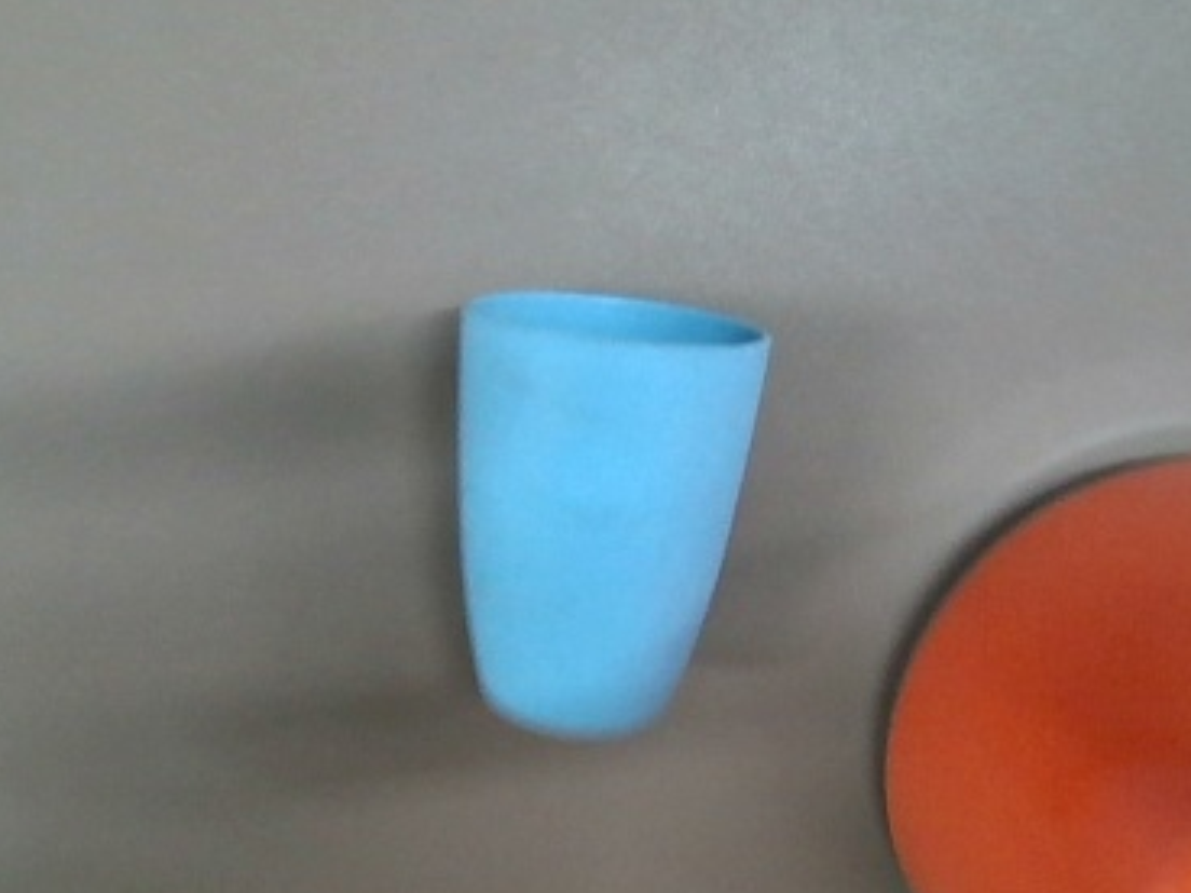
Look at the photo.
The light-blue cup measures 70 mm across.
The light-blue cup is at a depth of 292 mm.
The longest visible dimension of the light-blue cup is 116 mm.
